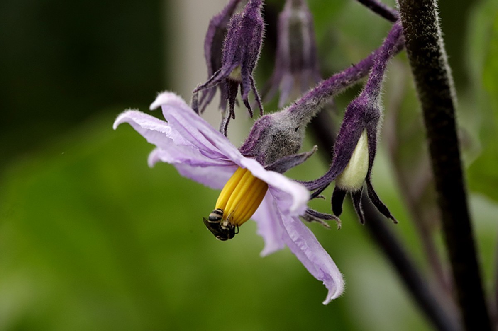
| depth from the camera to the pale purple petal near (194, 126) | 5 in. |
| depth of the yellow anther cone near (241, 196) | 5 in. |
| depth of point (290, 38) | 7 in. |
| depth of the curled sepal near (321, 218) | 5 in. |
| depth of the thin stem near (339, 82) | 5 in. |
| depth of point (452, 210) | 6 in. |
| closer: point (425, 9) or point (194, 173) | Point (425, 9). |
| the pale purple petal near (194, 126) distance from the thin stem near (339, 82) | 1 in. |
